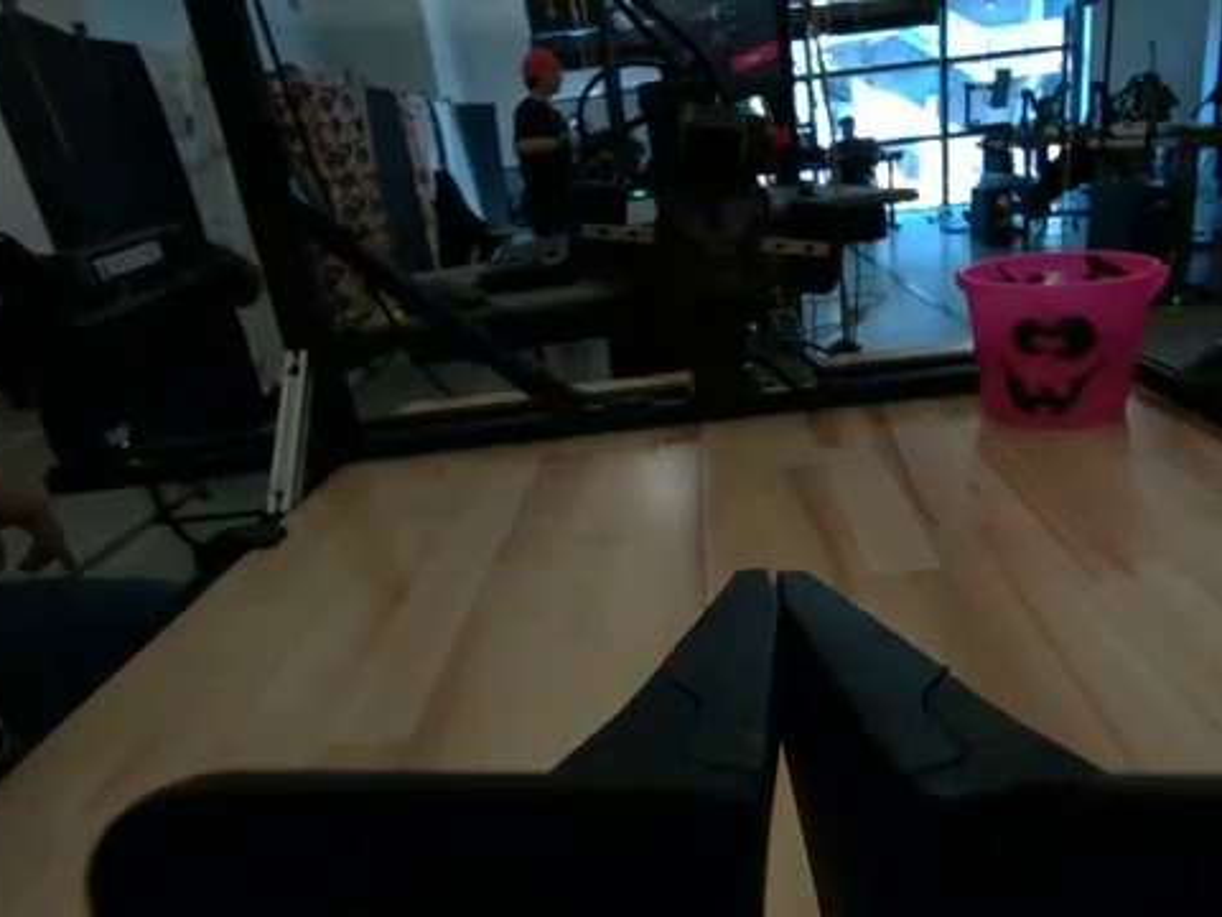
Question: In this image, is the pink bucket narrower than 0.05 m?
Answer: No

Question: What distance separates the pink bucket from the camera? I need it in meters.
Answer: Around 0.60 m

